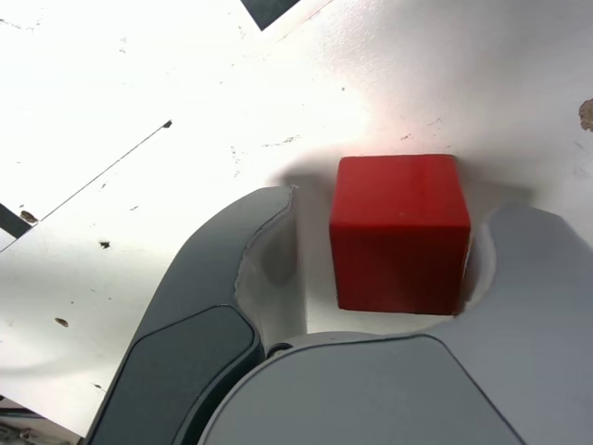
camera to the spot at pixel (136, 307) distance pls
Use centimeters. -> 22.8 centimeters
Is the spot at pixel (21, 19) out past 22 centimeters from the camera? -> no
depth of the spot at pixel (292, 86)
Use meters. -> 0.122 meters
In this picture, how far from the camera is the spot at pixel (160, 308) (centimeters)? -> 7.7 centimeters
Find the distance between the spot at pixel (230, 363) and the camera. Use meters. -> 0.064 meters
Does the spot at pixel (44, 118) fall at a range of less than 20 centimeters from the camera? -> yes
